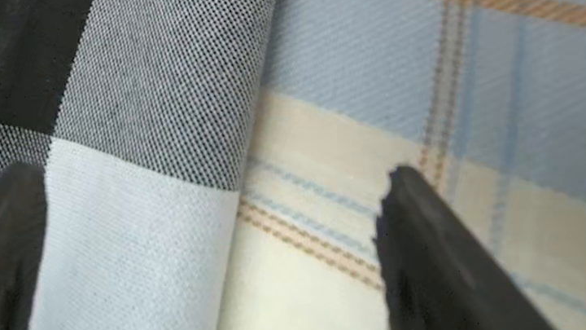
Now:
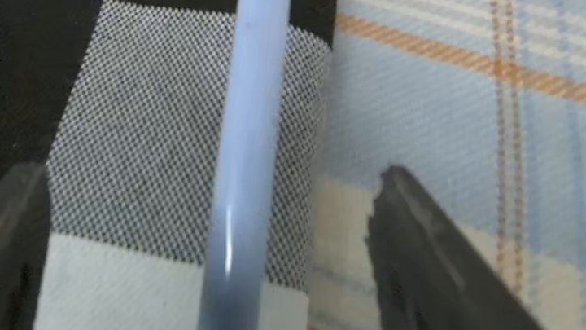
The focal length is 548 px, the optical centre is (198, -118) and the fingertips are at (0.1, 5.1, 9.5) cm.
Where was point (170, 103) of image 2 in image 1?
[136, 47]
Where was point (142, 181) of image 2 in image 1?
[116, 105]
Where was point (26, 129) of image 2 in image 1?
[53, 68]
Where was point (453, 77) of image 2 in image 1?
[402, 1]
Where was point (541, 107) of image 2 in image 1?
[487, 23]
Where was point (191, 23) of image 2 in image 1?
out of view
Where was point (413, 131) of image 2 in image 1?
[358, 54]
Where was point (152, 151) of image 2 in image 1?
[123, 83]
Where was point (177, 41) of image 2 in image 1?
out of view
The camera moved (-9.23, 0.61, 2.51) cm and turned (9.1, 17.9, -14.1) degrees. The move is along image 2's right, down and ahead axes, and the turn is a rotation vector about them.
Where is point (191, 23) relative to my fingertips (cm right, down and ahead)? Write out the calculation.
Same point in image 1: out of view, so can't triangulate
Depth by eye ≈ 21.6 cm
Right of the camera ≈ -0.3 cm
Down from the camera ≈ 5.2 cm
Offset = (right, down, depth) - fingertips = (-0.3, 5.2, 21.6) - (0.1, 5.1, 9.5) = (-0.4, 0.1, 12.1) cm
Is that point where the fingertips would close? no
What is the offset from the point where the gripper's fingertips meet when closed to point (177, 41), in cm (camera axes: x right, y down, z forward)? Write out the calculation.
Same point in image 1: out of view, so can't triangulate
Depth by eye ≈ 21.3 cm
Right of the camera ≈ -0.8 cm
Down from the camera ≈ 5.8 cm
Offset = (right, down, depth) - fingertips = (-0.8, 5.8, 21.3) - (0.1, 5.1, 9.5) = (-0.9, 0.7, 11.8) cm
Is that point where the fingertips would close? no
